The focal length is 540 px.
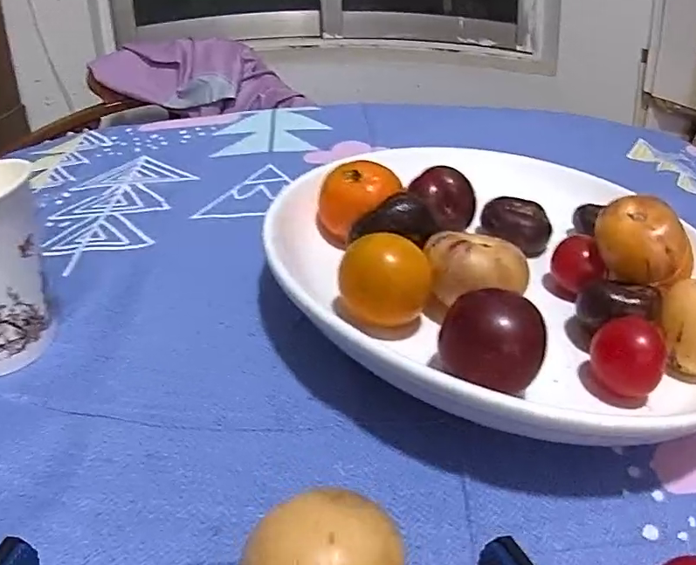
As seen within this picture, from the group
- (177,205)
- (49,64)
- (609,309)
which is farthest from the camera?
(49,64)

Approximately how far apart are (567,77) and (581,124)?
2.992ft

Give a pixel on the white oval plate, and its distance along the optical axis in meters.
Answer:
[527, 409], 0.145 meters

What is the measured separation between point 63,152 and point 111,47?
95.6cm

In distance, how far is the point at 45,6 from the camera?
106.5 cm

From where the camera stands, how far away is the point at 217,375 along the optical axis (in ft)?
0.683

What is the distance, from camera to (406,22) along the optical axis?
1.342m

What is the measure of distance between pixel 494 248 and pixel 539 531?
4.47 inches

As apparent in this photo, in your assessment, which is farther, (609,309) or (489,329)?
(609,309)

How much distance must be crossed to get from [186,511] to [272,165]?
12.22 inches

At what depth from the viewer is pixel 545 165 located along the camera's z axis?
349 mm

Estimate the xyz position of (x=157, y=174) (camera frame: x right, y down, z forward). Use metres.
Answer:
(-0.148, -0.091, 0.407)

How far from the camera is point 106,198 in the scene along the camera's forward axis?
1.213ft

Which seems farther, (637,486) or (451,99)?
(451,99)

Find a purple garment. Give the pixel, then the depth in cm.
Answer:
(195, 72), 97.7 cm

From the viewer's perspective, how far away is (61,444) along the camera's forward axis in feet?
0.562

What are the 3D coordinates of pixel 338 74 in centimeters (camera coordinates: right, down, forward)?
(-0.7, -53.5, 130.8)

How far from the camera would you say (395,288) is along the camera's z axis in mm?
202

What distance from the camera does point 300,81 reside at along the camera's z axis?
4.285 ft
